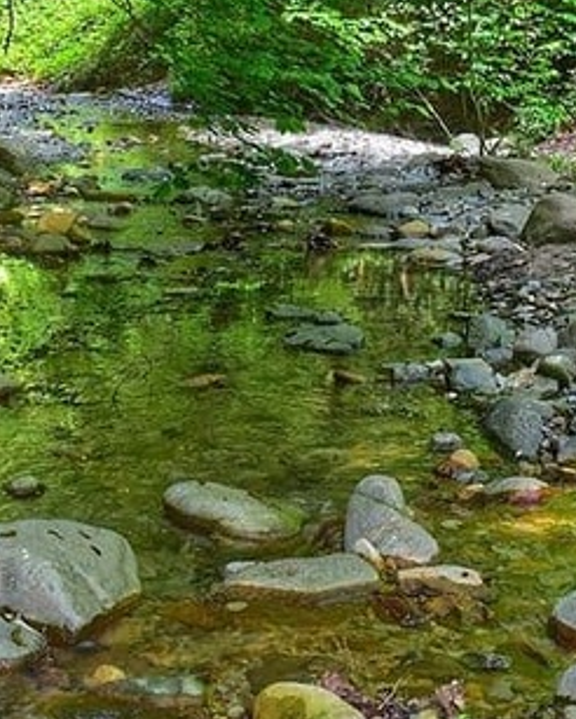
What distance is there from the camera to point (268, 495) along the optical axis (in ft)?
18.4

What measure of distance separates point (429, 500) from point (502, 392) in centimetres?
157

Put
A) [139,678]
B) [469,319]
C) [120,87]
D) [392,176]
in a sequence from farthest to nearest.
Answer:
[120,87] > [392,176] > [469,319] > [139,678]

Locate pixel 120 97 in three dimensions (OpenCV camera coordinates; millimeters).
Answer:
(-2588, -4035, 20007)

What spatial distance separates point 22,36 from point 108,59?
7.22ft

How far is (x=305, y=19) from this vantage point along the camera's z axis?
7847 millimetres

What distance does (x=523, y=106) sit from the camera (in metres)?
12.5

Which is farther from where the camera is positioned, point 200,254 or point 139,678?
point 200,254

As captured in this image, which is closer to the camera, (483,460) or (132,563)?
(132,563)

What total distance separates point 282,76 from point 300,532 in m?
1.93

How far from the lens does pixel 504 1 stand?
12.5 meters

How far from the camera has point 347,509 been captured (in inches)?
210

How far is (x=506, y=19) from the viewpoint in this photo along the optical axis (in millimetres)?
12624

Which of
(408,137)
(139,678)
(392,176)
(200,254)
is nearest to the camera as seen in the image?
(139,678)

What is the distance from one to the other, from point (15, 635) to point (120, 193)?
8.29 m

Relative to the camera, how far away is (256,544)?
16.8 feet

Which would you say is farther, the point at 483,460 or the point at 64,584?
the point at 483,460

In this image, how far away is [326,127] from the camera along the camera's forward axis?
15989 mm

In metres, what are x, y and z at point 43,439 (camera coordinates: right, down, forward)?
(-1.11, 0.35, 6.11)

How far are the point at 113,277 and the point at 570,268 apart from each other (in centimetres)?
316

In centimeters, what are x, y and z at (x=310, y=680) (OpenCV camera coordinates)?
(7, 95, 414)

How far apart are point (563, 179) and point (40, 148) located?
5.99m

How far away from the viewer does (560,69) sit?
13.3m
